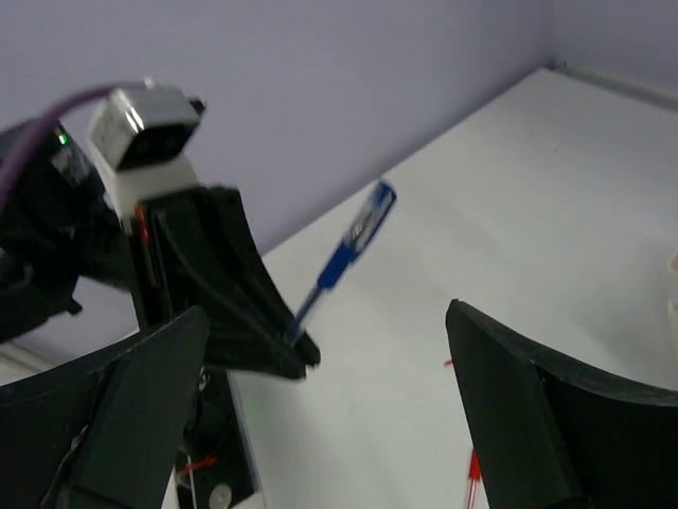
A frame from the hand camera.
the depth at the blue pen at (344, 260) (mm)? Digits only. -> 193
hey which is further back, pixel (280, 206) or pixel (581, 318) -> pixel (280, 206)
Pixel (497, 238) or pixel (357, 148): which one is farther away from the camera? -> pixel (357, 148)
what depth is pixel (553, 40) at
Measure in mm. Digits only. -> 717
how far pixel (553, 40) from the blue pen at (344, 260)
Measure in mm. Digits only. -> 741
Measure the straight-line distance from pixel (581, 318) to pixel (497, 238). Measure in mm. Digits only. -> 149
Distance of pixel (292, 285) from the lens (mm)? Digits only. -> 650
